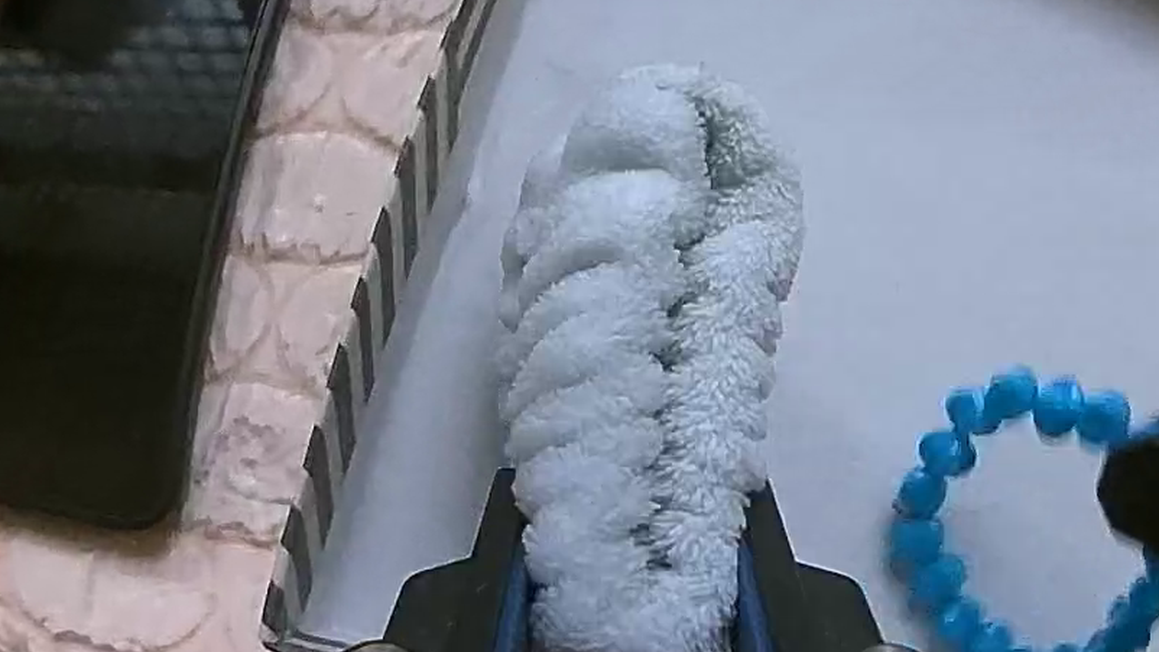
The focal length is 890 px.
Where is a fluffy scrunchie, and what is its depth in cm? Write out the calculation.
Position in the image: (653, 359)
Endpoints: (497, 355), (769, 401)
Size in pixels = √((769 − 497)² + (401 − 355)²) = 276 px
Actual size ≈ 3.5 cm
Depth = focal length × actual size ÷ size in pixels = 890 × 3.5 ÷ 276 = 11.3 cm
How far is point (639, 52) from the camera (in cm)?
18.6
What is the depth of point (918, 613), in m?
0.158
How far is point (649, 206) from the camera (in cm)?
11.3
